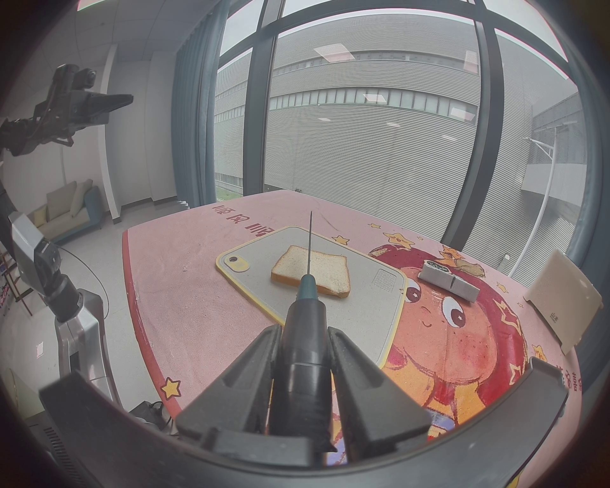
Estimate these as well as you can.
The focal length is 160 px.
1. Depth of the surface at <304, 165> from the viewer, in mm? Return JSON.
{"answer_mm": 1118}
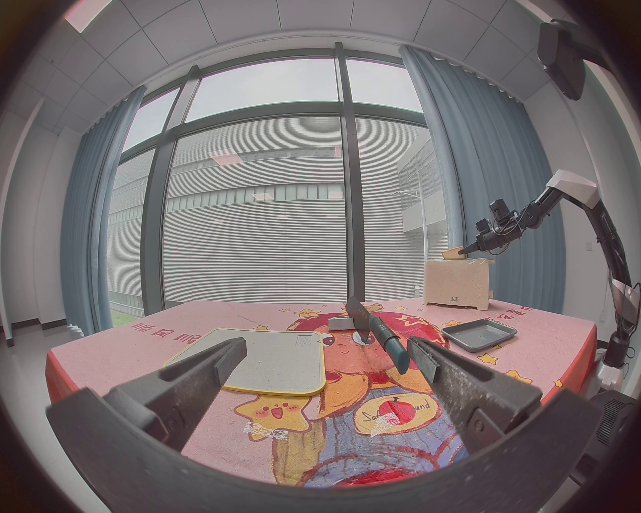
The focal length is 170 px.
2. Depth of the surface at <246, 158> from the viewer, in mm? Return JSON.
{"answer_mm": 1098}
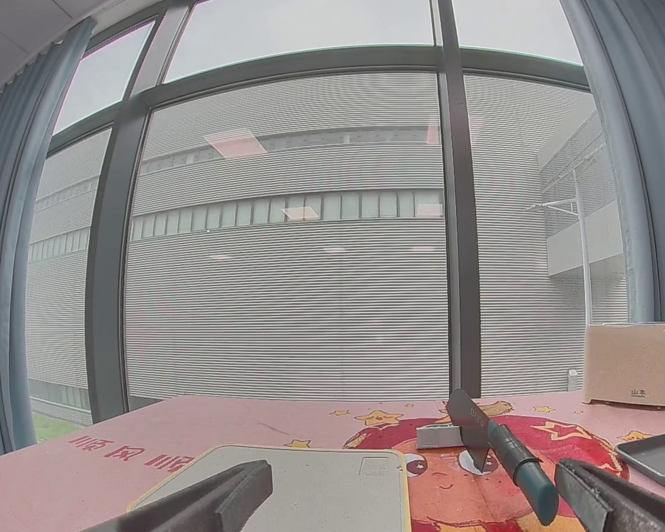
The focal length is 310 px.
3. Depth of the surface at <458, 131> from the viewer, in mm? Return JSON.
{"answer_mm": 977}
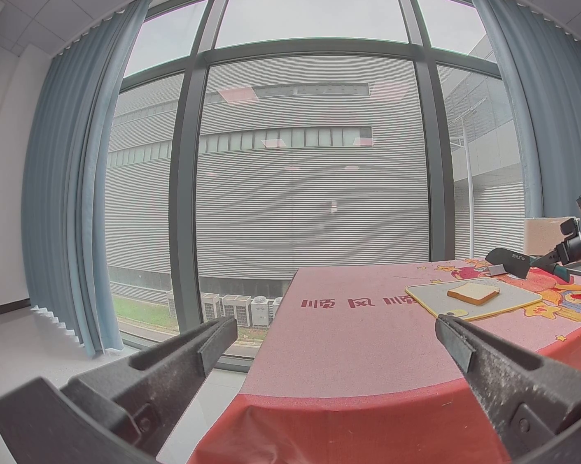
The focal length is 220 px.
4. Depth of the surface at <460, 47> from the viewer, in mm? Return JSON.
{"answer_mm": 904}
